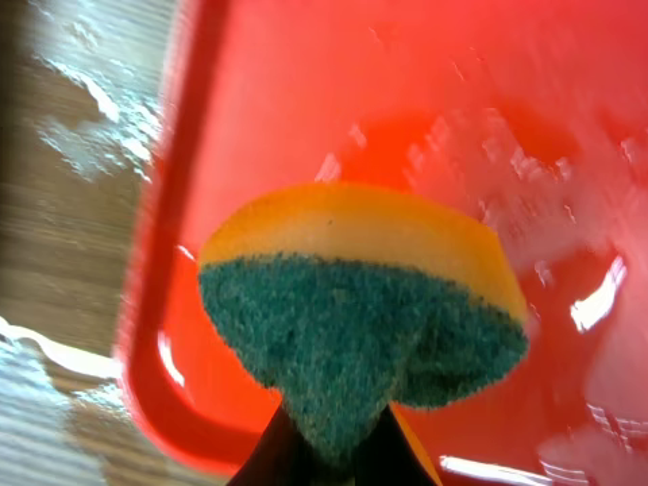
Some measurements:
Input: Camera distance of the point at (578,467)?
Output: Looks like 21 cm.
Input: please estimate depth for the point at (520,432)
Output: Maybe 21 cm.
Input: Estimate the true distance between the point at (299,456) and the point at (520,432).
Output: Estimated: 18 cm.
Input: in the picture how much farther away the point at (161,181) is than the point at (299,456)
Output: By about 10 cm.
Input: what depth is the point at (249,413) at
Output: Looks like 20 cm.
